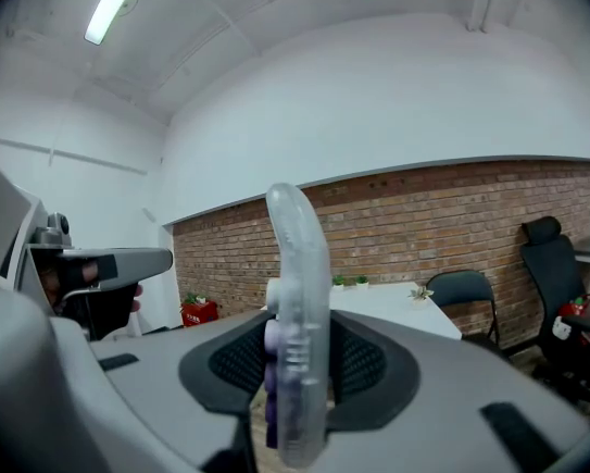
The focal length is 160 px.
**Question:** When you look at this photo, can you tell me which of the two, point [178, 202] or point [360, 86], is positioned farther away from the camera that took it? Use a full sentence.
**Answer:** Ranking point [178, 202] and point [360, 86] by depth, the farther comes out as point [178, 202].

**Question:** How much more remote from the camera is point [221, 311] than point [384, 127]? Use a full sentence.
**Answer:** The range offset of point [221, 311] beyond point [384, 127] is 0.72 m.

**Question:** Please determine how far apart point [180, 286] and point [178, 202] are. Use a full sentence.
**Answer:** Taking depth into account, point [180, 286] and point [178, 202] are 1.03 m apart.

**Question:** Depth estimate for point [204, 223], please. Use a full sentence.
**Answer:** The camera's distance to point [204, 223] comes out to 1.55 m.

